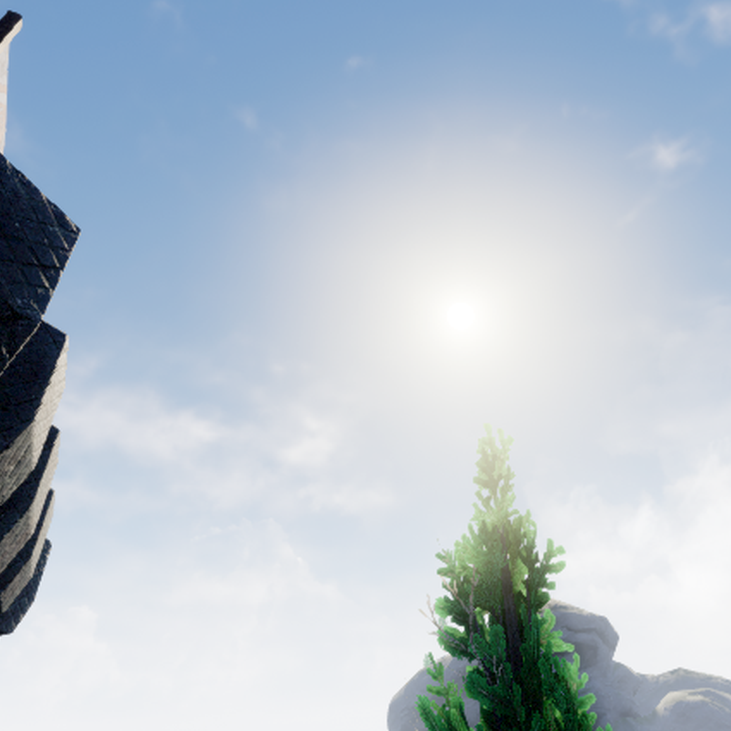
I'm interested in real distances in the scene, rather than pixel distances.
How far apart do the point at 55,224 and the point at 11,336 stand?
1.18 meters

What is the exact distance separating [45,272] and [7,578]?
7057 mm

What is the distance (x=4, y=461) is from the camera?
616cm

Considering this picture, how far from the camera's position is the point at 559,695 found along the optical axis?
2.36m

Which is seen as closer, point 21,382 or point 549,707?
point 549,707

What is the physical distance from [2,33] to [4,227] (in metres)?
4.75

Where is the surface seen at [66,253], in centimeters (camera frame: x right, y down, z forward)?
(-273, -107, 523)

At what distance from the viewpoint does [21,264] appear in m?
4.76

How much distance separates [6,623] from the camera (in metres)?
11.9

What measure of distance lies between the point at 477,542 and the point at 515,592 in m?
0.40

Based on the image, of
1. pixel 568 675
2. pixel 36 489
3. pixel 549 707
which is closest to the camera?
pixel 568 675

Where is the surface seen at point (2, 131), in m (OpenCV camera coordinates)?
(-5.76, -3.81, 8.96)

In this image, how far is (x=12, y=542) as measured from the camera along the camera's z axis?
8.39m

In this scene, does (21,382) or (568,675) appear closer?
(568,675)

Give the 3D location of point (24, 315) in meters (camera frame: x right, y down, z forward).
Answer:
(-2.77, -0.45, 4.73)

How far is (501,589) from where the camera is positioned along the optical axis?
3.02 m

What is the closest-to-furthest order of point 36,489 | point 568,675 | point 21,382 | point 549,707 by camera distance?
1. point 568,675
2. point 549,707
3. point 21,382
4. point 36,489

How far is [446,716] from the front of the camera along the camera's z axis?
2637mm

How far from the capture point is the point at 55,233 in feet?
16.9

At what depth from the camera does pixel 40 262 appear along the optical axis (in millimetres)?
4941

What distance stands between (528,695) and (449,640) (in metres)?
0.47

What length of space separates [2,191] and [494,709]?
5.14 meters
